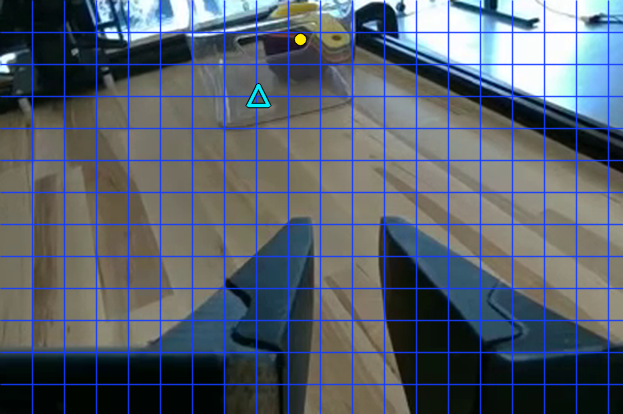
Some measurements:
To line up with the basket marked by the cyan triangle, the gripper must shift left.
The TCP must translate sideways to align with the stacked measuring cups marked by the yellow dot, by 13 millimeters left.
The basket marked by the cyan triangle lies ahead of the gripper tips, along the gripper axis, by 434 millimeters.
